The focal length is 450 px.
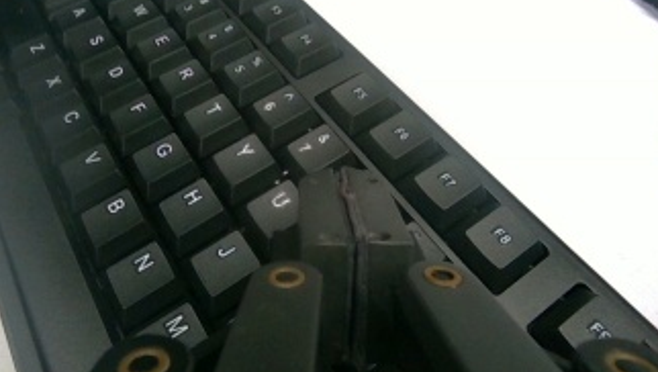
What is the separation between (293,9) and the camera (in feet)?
0.505

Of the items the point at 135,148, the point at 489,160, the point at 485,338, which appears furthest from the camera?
the point at 489,160

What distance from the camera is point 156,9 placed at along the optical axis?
155 mm

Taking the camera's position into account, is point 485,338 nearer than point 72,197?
Yes

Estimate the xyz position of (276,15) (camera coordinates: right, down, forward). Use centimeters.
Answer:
(-1.8, -5.9, 15.3)

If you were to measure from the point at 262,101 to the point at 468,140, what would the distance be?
72mm

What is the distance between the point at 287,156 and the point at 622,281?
10.2 cm

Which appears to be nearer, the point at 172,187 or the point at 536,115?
the point at 172,187

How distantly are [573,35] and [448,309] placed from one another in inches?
6.47

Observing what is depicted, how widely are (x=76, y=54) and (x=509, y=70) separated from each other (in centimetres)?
15.7

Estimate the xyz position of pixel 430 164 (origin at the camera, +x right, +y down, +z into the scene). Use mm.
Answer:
(28, -6, 124)

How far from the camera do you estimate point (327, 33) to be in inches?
5.98

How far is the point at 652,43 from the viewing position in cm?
18.3

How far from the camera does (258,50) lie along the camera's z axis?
0.149m

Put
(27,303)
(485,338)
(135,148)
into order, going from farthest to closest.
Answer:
(135,148) → (27,303) → (485,338)

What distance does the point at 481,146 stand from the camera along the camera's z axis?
0.155 meters

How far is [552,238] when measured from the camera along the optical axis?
4.53 inches

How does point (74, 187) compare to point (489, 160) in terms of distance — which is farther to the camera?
point (489, 160)

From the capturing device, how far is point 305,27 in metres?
0.150

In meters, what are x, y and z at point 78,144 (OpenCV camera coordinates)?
(-0.074, -0.012, 0.126)

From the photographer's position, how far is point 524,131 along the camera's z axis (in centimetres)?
15.8

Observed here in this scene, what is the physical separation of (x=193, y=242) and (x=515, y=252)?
8.0 centimetres
